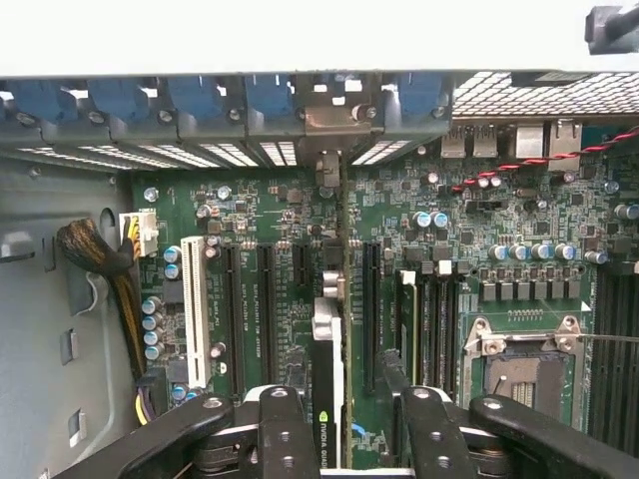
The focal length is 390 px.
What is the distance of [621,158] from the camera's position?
9.12 inches

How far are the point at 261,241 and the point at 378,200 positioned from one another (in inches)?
2.87

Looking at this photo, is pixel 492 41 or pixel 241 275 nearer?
pixel 492 41

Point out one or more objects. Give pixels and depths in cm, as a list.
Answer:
- motherboard (398,230): 23.1 cm
- gpu (327,400): 16.5 cm

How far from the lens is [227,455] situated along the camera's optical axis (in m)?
0.09

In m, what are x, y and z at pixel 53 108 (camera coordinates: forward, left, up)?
(0.105, 0.071, 0.037)

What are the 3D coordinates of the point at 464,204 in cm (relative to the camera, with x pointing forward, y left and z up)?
(23.1, -8.6, 2.4)

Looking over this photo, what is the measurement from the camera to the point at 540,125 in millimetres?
199

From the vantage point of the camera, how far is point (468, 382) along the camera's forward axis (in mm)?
241

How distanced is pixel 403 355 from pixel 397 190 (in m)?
0.10

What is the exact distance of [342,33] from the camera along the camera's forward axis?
7.6cm

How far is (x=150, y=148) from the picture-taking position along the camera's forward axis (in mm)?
139

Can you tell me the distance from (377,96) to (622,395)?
0.845 feet

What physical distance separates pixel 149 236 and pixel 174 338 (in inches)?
2.57

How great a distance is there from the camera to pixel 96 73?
76 millimetres

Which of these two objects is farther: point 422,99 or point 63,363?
point 63,363

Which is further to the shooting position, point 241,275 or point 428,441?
point 241,275

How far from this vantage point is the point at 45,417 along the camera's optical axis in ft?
0.52
